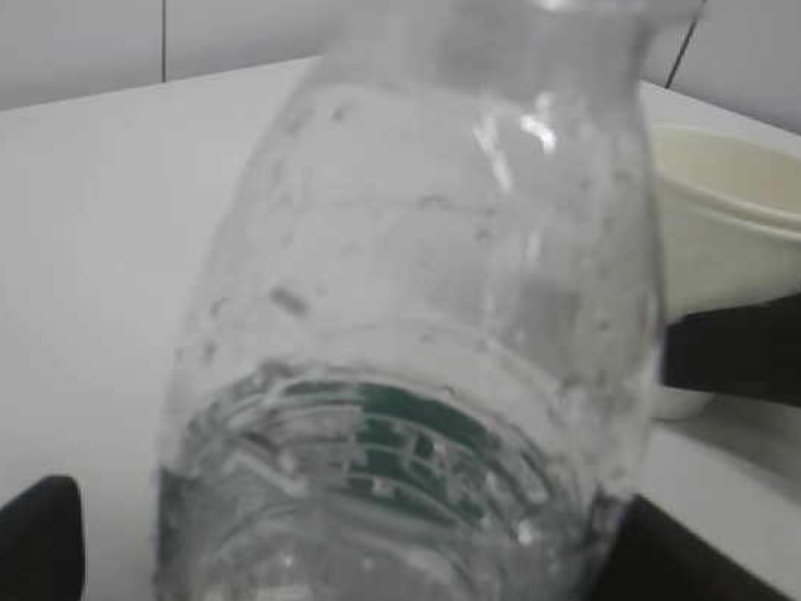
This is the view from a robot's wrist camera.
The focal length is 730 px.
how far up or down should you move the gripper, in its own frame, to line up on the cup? up 1.9 cm
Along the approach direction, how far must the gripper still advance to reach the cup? 11.9 cm
